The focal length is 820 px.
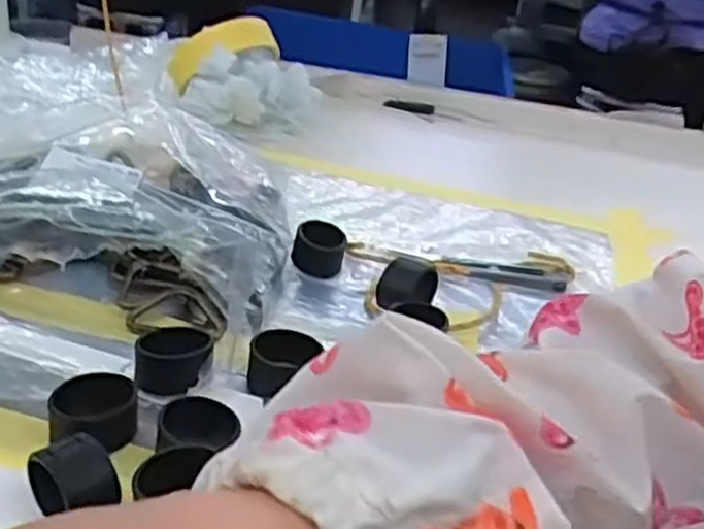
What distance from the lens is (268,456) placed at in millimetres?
179

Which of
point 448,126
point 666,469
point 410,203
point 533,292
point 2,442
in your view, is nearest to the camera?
point 666,469

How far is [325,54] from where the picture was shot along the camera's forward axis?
2345 mm

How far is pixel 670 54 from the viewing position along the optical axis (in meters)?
2.495

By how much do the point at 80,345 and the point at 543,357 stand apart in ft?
0.665

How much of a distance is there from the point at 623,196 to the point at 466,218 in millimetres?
260

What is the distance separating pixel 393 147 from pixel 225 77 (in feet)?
0.603

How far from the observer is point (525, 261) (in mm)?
482

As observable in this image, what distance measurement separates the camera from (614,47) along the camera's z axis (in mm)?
2448

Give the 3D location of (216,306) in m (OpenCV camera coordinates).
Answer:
(-0.061, 0.019, 0.369)

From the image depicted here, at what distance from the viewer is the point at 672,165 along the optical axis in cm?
70.4

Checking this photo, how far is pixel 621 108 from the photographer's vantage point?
2.396 m

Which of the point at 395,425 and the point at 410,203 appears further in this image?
the point at 410,203

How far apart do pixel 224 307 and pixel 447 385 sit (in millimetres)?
190

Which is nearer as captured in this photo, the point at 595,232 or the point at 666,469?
the point at 666,469

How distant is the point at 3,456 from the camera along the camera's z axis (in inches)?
11.22

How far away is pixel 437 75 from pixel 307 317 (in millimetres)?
2247

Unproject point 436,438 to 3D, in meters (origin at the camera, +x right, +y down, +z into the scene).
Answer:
(0.019, 0.039, 0.186)

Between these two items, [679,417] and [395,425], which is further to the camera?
[679,417]

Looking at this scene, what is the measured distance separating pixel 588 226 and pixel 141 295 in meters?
0.306

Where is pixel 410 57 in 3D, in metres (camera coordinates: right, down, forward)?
(0.175, -0.618, 2.437)

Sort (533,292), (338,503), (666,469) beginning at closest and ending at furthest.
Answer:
(338,503), (666,469), (533,292)

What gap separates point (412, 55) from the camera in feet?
8.037
